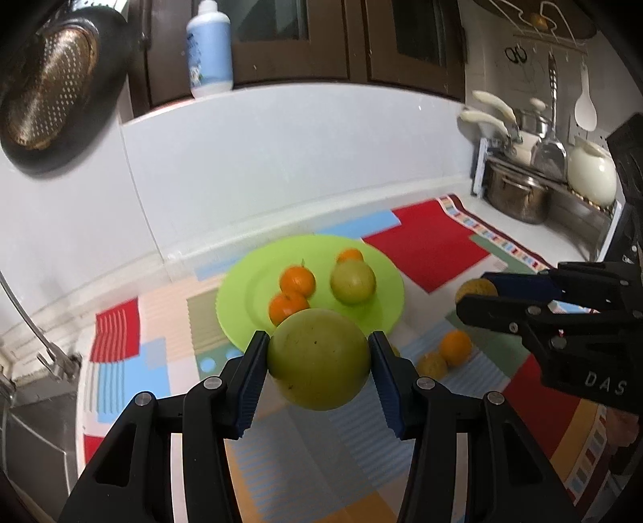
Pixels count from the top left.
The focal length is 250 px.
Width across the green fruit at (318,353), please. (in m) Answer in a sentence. For the green fruit at (318,353), the width is 0.043 metres.
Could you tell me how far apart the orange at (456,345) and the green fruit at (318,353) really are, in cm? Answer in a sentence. The real-world distance between the orange at (456,345) and the green fruit at (318,353) is approximately 16.6 centimetres.
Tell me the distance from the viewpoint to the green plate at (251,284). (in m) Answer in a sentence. In camera coordinates, the green plate at (251,284) has a depth of 0.305 metres.
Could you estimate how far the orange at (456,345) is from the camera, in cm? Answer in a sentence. Relative to the camera, the orange at (456,345) sits at a depth of 19.4 centimetres.
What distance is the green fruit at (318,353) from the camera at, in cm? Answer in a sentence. In camera coordinates, the green fruit at (318,353) has a depth of 9.3 centimetres.
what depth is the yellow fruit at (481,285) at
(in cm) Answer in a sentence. Looking through the camera, the yellow fruit at (481,285) is about 12.5 centimetres away.
